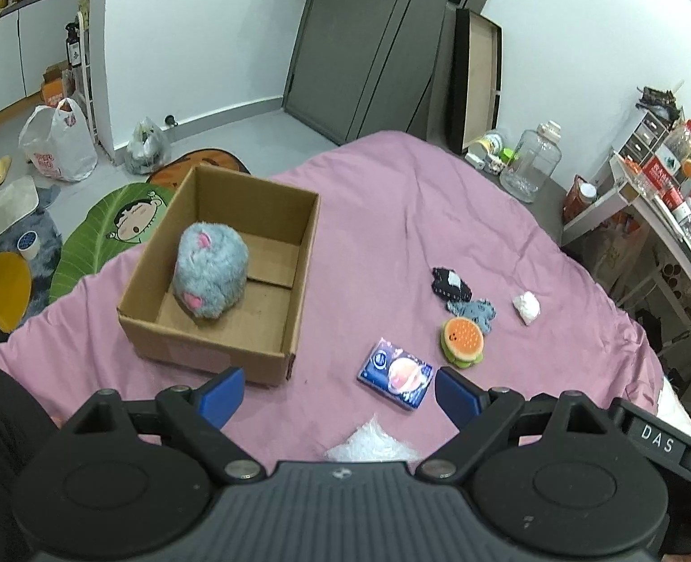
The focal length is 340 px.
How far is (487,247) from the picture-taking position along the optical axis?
53.7 cm

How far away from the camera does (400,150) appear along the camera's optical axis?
0.639m

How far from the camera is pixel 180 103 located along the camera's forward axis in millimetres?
1114

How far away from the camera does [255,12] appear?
1014mm

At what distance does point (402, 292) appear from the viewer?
0.427m

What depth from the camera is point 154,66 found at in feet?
2.919

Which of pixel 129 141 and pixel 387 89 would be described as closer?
pixel 129 141

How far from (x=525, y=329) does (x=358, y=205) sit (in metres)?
0.322

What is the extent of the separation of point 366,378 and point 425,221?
29.8 cm

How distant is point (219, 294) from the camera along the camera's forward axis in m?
0.305

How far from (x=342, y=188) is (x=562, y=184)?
883mm

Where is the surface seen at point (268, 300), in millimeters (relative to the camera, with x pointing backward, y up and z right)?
(-371, -22, -87)

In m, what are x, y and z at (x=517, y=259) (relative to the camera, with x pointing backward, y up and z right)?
(-0.549, 0.041, 0.311)

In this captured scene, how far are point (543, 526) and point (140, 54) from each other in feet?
4.473

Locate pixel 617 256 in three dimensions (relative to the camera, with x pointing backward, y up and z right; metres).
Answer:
(-0.769, 0.082, 0.828)

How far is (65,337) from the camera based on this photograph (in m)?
0.271

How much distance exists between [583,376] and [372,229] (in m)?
0.416

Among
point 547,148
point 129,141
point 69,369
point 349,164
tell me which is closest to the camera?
point 69,369

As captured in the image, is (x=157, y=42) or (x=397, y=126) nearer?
(x=157, y=42)

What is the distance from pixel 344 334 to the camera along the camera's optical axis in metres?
0.376

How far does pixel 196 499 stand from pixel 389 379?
303mm

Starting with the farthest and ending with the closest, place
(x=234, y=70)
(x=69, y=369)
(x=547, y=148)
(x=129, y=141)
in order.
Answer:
(x=234, y=70) → (x=129, y=141) → (x=547, y=148) → (x=69, y=369)

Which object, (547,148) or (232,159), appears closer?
(547,148)
